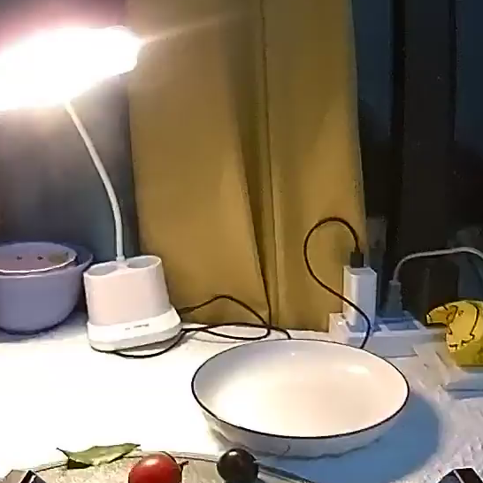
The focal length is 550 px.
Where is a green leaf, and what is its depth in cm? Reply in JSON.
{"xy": [92, 456], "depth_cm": 38.6}
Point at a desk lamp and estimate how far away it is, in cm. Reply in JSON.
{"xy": [57, 65], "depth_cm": 41.8}
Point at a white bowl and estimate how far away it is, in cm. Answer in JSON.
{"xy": [273, 397], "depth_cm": 47.0}
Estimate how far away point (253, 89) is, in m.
0.535
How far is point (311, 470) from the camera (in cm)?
37.7
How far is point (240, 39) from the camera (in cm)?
50.5
